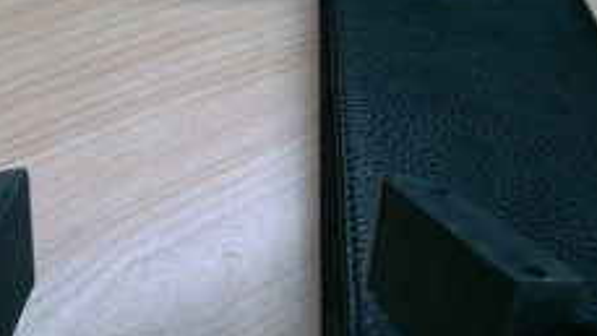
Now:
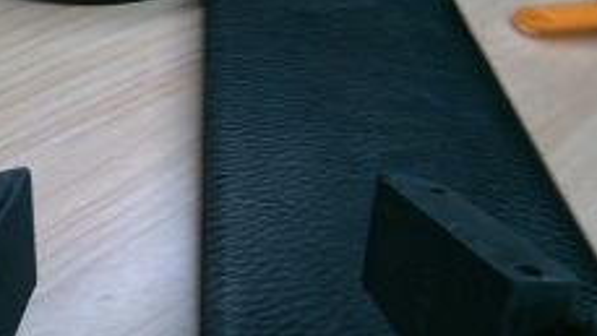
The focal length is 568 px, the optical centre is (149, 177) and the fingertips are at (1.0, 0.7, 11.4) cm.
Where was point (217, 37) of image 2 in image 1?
[344, 18]
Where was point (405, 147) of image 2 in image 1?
[540, 141]
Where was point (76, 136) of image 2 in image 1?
[197, 100]
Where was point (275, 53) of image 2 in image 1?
[402, 38]
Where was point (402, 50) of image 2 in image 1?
[535, 48]
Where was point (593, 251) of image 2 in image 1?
out of view
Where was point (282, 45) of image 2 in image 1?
[410, 32]
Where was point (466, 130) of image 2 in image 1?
out of view
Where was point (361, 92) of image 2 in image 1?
[492, 84]
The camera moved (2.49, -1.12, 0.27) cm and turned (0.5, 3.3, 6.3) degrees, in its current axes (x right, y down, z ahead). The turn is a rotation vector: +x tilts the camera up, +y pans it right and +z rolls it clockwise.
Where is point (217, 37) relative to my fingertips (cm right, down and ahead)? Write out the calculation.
In image 1: (344, 18)
Lens distortion: small
With the camera's turn undone = (344, 18) rotated by (-0.5, -3.3, -6.3) degrees = (290, 8)
Parallax in x = 290 - 217 = 73 px
Pixels from centre = 290 - 149 = 141 px
Depth = (focal length * move right - pixels from centre * move ahead) / parallax = (568 * 2.49 - 141 * 0.27) / 73 = (1414.32 - 38.07) / 73 = 1376.25 / 73 = 18.9 cm
Right of the camera = (x - centre x) * depth / focal length = (217 - 149) * 18.9 / 568 = 2.3 cm
Down from the camera = (y - centre y) * depth / focal length = (37 - 177) * 18.9 / 568 = -4.7 cm
Offset = (right, down, depth) - fingertips = (2.3, -4.7, 18.9) - (1.0, 0.7, 11.4) = (1.3, -5.4, 7.5) cm
If I closed now, would that point be between the fingertips? no
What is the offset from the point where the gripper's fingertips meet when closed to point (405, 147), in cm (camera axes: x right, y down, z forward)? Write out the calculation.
In image 1: (540, 141)
Lens distortion: small
With the camera's turn undone = (540, 141) rotated by (-0.5, -3.3, -6.3) degrees = (488, 108)
Parallax in x = 488 - 405 = 83 px
Pixels from centre = 488 - 149 = 339 px
Depth = (focal length * move right - pixels from centre * move ahead) / parallax = (568 * 2.49 - 339 * 0.27) / 83 = (1414.32 - 91.53) / 83 = 1322.79 / 83 = 15.9 cm
Right of the camera = (x - centre x) * depth / focal length = (405 - 149) * 15.9 / 568 = 7.2 cm
Down from the camera = (y - centre y) * depth / focal length = (147 - 177) * 15.9 / 568 = -0.8 cm
Offset = (right, down, depth) - fingertips = (7.2, -0.8, 15.9) - (1.0, 0.7, 11.4) = (6.2, -1.5, 4.5) cm
If I closed now, would that point be between the fingertips? no
